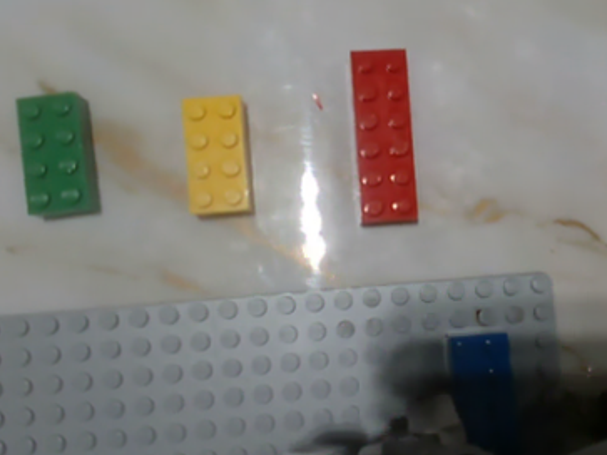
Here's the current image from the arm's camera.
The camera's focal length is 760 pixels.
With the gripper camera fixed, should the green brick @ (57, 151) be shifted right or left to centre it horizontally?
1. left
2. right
2. right

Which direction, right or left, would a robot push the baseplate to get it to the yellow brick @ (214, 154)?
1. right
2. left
1. right

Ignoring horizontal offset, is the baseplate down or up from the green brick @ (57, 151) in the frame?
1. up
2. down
2. down

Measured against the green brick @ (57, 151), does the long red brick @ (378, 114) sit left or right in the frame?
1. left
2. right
2. right

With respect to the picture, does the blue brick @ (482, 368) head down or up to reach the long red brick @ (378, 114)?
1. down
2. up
2. up

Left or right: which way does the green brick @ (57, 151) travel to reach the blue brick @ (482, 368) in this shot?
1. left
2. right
2. right

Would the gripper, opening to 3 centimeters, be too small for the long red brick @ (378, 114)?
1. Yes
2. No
2. No

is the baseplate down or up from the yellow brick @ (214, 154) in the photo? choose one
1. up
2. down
2. down

